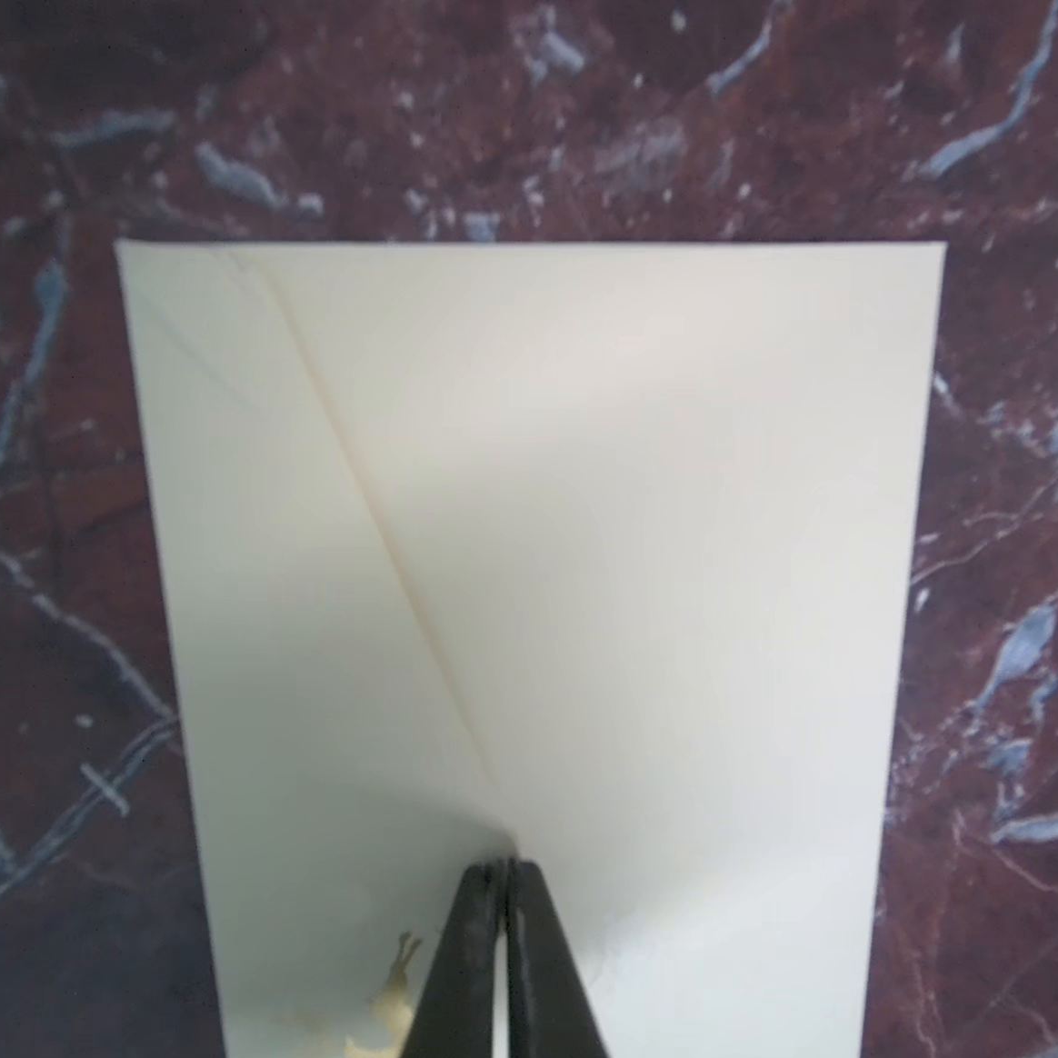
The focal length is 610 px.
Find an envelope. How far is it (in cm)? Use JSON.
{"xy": [533, 483], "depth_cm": 8.7}
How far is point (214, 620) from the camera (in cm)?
8.5
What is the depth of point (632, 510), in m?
0.089
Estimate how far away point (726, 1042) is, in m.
0.109
